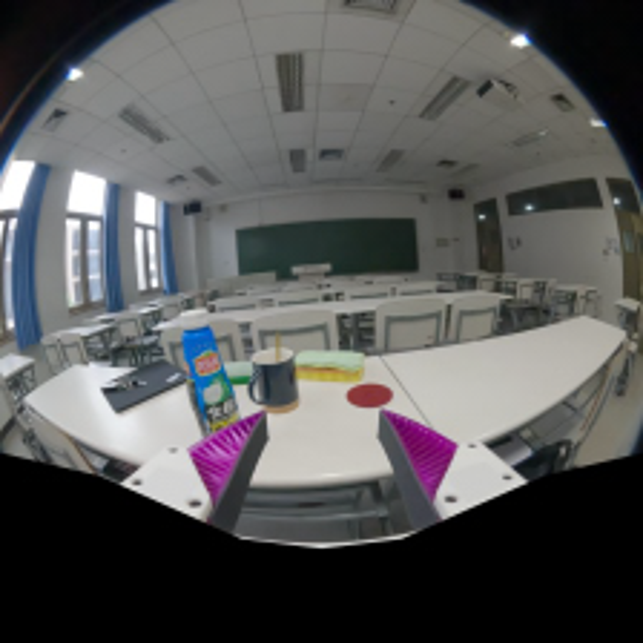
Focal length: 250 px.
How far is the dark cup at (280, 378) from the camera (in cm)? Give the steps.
True span ≈ 7.8 cm
Edge pixels: (251, 378), (297, 378)
Apparent span = 297 − 251 = 46 px
Depth = focal length × true span / apparent span = 250 × 7.8 / 46 = 42.4 cm
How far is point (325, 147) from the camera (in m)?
3.603
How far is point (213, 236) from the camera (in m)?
5.737
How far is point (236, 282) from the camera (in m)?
3.882
